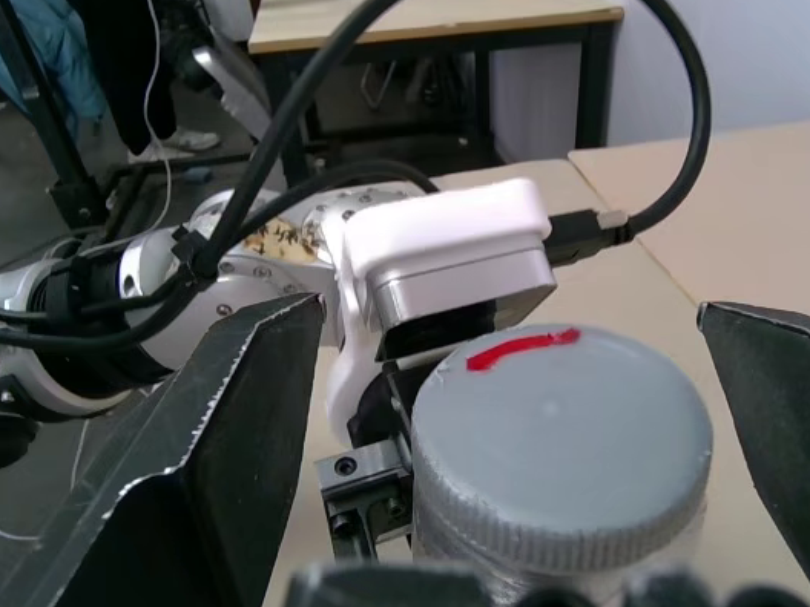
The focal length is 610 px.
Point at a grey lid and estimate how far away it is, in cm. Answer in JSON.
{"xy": [560, 457], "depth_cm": 8.4}
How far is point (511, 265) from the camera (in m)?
0.129
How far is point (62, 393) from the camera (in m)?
0.256
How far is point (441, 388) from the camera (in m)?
0.098
